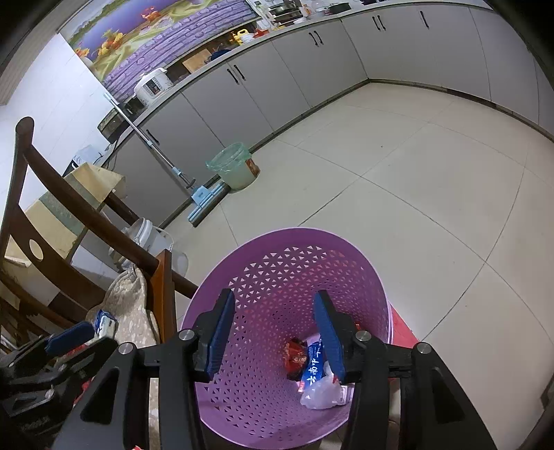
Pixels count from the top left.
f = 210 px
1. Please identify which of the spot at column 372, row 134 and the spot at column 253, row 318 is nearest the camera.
the spot at column 253, row 318
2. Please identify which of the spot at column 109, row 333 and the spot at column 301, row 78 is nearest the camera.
the spot at column 109, row 333
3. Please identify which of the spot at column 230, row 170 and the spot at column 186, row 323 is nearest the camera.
the spot at column 186, row 323
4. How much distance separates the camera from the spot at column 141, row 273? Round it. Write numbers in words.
twenty-nine centimetres
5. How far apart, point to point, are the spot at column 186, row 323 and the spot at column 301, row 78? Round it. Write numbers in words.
one hundred seventy-six centimetres
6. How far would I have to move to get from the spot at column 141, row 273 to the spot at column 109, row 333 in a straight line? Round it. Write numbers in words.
fourteen centimetres
